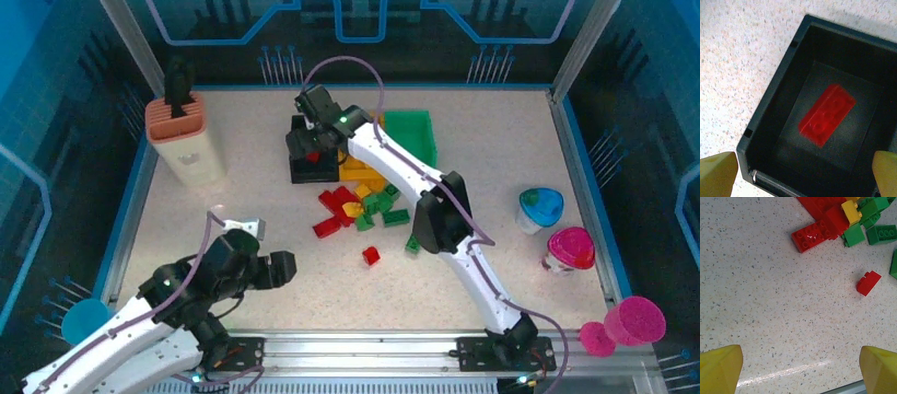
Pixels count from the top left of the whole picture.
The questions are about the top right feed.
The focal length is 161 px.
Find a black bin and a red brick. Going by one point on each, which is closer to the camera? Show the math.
Black bin: pixel (771, 111), depth ≈ 15.0 cm
Red brick: pixel (826, 115), depth ≈ 17.7 cm
Compare the depths: 15.0 < 17.7
Answer: black bin
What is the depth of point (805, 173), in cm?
19.5
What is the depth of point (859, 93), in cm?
20.7
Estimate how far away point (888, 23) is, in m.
0.226
